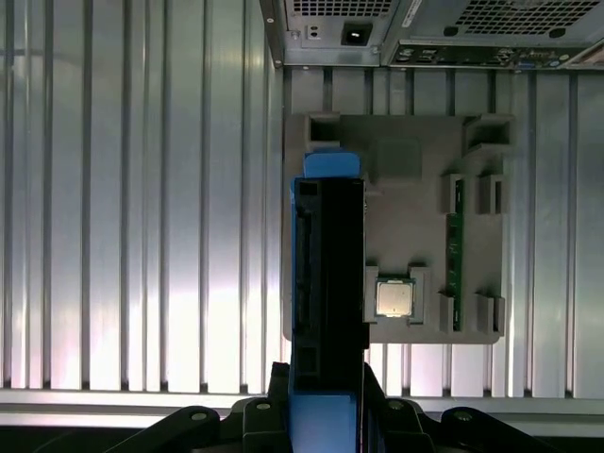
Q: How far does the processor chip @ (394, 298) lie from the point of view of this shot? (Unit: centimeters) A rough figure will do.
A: Roughly 34 centimeters
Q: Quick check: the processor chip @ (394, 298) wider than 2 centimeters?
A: Yes
